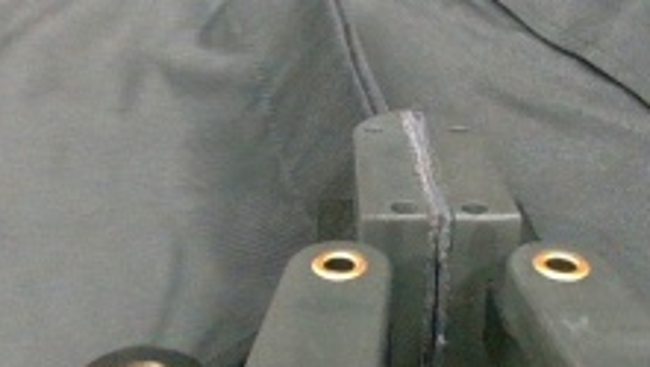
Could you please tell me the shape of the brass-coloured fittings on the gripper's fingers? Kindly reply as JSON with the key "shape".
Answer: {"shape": "ring"}
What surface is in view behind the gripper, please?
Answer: Dark grey fabric with some creases
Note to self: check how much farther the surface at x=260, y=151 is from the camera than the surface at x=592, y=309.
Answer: 11 cm
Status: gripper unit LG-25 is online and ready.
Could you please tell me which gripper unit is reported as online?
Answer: The gripper unit reported as online is LG-25.
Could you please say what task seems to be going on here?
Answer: Possibly handling or smoothing cloth
